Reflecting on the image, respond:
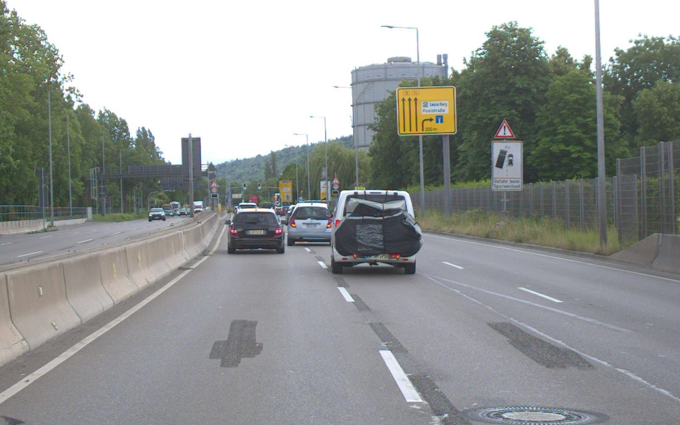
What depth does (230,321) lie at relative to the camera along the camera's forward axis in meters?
19.7

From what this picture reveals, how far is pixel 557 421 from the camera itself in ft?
35.1

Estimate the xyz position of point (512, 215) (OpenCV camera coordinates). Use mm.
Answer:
(7483, 141, 64271)

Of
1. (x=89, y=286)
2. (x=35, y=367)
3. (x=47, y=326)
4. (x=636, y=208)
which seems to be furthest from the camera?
(x=636, y=208)

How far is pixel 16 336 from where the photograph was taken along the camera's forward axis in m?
14.4

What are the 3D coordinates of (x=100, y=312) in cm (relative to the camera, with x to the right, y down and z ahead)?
(-315, 130, 1937)

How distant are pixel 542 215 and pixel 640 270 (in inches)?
969

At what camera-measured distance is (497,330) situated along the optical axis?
18636mm

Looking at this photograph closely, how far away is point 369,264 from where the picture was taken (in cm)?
3153

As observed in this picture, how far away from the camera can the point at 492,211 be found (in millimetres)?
72809

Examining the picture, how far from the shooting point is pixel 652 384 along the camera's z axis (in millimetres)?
13037

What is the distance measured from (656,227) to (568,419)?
26283 millimetres

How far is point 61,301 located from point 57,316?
0.68 metres

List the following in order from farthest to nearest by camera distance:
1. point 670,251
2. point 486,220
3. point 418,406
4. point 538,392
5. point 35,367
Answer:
1. point 486,220
2. point 670,251
3. point 35,367
4. point 538,392
5. point 418,406

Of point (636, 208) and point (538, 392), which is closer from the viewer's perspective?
point (538, 392)

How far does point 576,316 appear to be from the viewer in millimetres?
20698

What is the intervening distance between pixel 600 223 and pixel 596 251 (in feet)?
21.5

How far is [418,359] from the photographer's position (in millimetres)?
14950

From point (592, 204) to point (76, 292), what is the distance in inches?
1277

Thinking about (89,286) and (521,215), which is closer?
(89,286)

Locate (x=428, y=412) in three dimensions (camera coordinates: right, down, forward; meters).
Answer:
(0.66, 1.48, 11.02)

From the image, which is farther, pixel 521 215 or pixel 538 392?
pixel 521 215

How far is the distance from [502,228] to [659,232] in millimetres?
24252
